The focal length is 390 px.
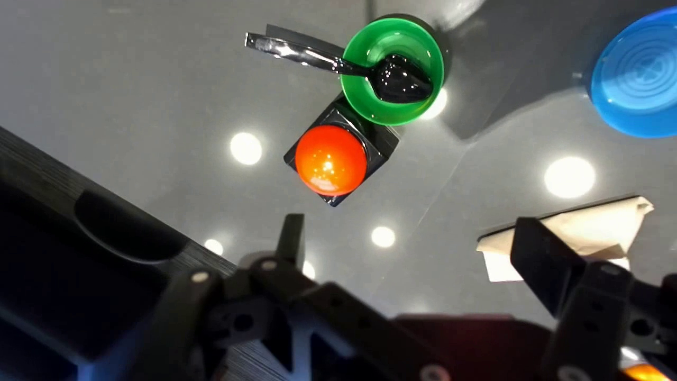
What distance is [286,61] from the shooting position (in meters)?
0.530

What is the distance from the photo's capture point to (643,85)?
1.348 feet

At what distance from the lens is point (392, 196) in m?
0.564

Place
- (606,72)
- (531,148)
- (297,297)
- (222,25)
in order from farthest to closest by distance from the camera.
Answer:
1. (222,25)
2. (531,148)
3. (606,72)
4. (297,297)

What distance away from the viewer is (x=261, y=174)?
2.053ft

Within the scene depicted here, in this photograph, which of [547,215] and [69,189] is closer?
[547,215]

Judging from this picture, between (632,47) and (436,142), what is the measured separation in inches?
8.76

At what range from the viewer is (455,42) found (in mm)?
455

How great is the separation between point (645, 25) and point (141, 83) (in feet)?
2.189

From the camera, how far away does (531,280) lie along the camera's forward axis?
0.480ft

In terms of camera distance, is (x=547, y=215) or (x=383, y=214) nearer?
(x=547, y=215)

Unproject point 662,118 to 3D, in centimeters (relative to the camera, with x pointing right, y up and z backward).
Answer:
(34.1, 7.6, -40.9)

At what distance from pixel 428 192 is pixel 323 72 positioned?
21.9 centimetres

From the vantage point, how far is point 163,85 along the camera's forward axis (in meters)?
0.614

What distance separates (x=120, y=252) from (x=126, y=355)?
3.635 feet

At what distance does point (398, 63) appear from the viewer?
18.17 inches

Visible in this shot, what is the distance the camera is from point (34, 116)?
74.4 centimetres

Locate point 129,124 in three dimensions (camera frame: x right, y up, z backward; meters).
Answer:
(-0.363, 0.115, -0.673)

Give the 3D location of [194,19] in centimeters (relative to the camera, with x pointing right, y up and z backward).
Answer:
(-20.4, 24.1, -54.8)

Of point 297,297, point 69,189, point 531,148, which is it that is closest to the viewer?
point 297,297

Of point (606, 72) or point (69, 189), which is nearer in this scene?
point (606, 72)

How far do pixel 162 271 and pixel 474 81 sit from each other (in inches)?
87.65

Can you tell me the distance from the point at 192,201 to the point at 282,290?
2.129 ft
